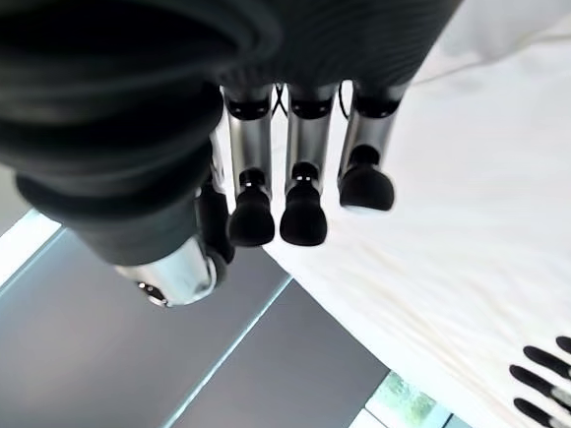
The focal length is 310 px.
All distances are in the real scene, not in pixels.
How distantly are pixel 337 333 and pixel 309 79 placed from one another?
1240 mm

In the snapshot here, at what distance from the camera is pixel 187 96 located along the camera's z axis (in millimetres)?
63

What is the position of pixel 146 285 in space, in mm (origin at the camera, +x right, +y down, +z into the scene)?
(-44, 23, 95)

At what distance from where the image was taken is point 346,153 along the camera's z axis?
0.132 meters

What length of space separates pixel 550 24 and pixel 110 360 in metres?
1.333

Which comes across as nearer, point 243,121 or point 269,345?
point 243,121

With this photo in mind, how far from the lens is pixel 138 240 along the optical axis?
0.244ft

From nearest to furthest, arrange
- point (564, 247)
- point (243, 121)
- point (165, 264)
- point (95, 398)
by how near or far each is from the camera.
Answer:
point (165, 264)
point (243, 121)
point (564, 247)
point (95, 398)

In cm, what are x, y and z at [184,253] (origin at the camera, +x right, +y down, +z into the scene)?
(-3.0, 1.2, 9.0)

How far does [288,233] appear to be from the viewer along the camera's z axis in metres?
0.128

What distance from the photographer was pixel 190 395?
1.087 meters

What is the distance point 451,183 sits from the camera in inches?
11.12

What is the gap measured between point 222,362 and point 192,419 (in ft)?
0.765

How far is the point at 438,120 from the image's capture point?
9.66 inches

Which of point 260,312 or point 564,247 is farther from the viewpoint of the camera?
point 260,312

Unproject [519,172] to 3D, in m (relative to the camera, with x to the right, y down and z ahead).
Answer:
(0.165, -0.029, 0.235)

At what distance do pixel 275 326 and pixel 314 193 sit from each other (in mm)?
1120

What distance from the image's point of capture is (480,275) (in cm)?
34.3

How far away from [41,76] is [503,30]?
0.218 metres

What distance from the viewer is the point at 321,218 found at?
13.1cm

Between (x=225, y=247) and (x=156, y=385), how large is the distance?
47.70 inches

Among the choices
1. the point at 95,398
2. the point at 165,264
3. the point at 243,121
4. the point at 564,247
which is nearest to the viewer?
the point at 165,264

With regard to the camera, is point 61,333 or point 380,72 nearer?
point 380,72
